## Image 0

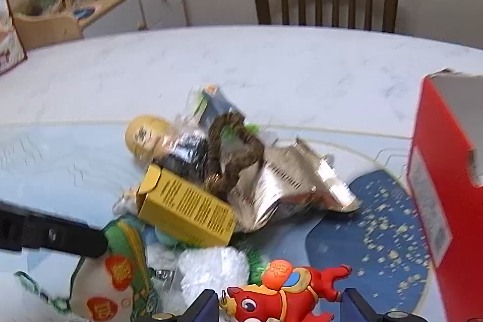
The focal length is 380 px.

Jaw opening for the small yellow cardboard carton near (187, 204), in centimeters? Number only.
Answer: 4
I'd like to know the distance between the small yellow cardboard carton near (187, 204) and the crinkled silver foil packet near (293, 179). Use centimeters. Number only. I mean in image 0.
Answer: 9
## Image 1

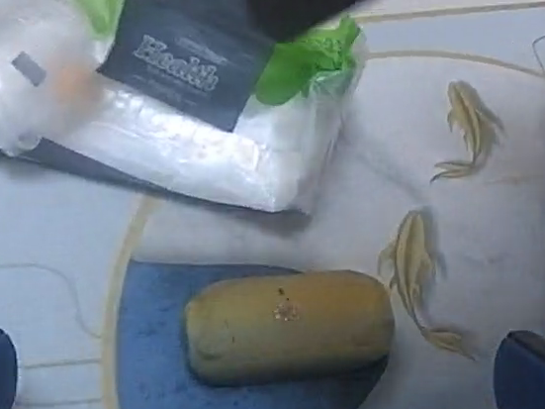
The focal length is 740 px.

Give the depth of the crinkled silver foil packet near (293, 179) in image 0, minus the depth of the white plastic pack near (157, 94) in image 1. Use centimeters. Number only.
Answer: 10
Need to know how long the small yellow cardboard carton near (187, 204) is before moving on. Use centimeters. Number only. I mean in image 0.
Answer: 8
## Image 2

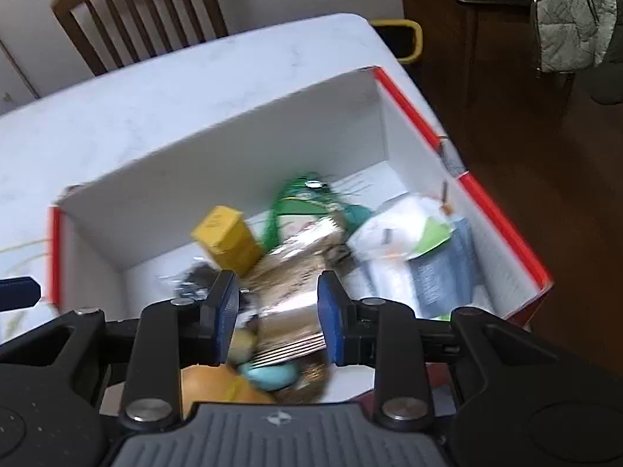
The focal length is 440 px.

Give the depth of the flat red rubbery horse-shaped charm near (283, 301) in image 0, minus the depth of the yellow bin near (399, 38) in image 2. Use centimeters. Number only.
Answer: -117
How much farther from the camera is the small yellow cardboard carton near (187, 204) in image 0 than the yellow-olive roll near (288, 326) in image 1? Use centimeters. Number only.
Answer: 10
